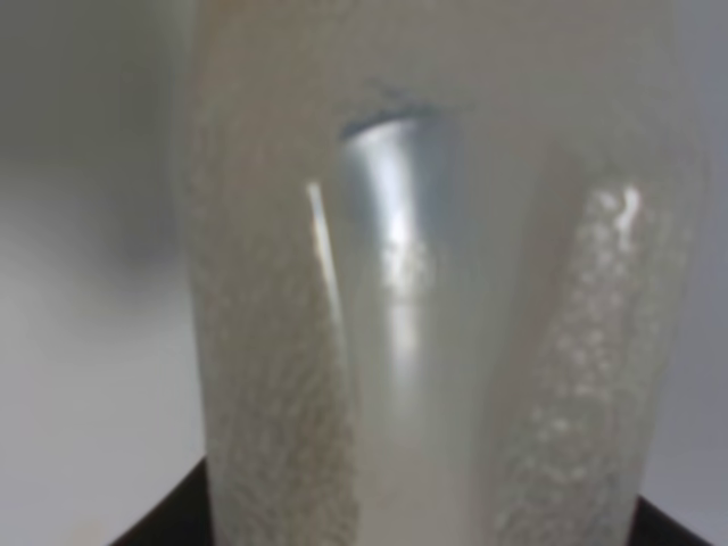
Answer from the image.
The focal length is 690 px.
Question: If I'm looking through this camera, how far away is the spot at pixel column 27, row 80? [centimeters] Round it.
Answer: 24 cm, roughly.

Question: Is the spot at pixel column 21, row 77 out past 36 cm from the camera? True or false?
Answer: false

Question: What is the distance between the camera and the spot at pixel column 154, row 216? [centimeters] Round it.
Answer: About 27 cm.

